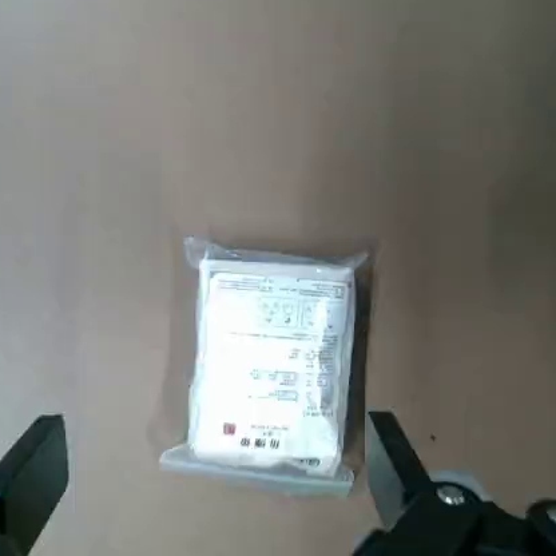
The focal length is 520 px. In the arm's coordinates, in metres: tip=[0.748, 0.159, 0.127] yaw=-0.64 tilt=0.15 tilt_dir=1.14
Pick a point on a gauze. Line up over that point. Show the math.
Gauze: at (273, 362)
Spot straight below the gripper: (239, 353)
Gap right in the picture ≈ 0.017 m
Gap up in the picture ≈ -0.004 m
Picture right, in the arm's axes = (cos(yaw), sin(yaw)) = (cos(-0.64), sin(-0.64)) = (0.802, -0.597)
Picture up, in the arm's axes = (-sin(yaw), cos(yaw)) = (0.597, 0.802)
Move = gap right × picture right + gap up × picture up = 0.017 × (0.802, -0.597) + (-0.004) × (0.597, 0.802) = (0.011, -0.013) m
Goal = tip + move = (0.748, 0.159) + (0.011, -0.013) = (0.759, 0.146) m
Distance to move = √(0.011² + (-0.013)²) = 0.017 m
Lined up to begin with (within 0.02 m)? 0.017 < 0.02, so yes
